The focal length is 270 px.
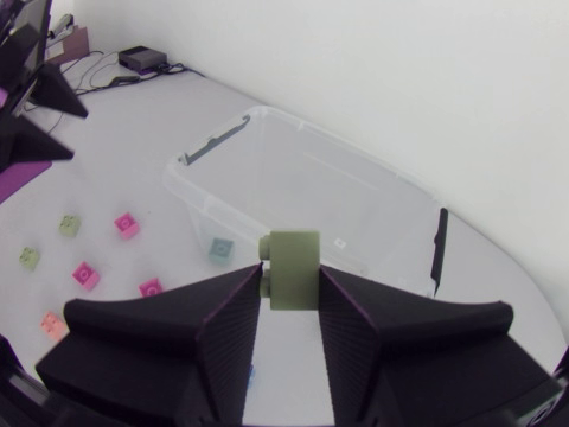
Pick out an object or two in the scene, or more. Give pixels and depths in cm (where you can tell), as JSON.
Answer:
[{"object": "clear container", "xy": [321, 178]}, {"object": "lime brick", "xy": [288, 263], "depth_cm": 10.4}]

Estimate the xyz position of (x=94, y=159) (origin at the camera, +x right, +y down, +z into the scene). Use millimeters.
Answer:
(-420, -112, 478)

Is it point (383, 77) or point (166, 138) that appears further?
point (166, 138)

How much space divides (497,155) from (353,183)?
36.2cm

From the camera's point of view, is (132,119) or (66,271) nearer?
(66,271)

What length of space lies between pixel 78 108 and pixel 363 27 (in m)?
0.535

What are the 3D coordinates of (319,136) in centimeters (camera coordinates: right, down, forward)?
(4.5, -9.9, 33.9)

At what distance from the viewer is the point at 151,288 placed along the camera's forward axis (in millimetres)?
318

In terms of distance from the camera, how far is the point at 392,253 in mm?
361

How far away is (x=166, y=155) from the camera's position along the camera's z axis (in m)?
0.517

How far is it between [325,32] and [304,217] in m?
0.423

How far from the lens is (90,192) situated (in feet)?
1.376

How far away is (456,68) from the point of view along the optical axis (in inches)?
15.11

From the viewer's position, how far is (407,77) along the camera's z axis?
46.1cm

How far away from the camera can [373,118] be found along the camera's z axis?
0.561 metres

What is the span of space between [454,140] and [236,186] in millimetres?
448

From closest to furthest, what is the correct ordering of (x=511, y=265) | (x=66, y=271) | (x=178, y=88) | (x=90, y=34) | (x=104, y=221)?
(x=66, y=271)
(x=104, y=221)
(x=511, y=265)
(x=178, y=88)
(x=90, y=34)

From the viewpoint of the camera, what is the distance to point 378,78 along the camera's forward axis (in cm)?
50.2
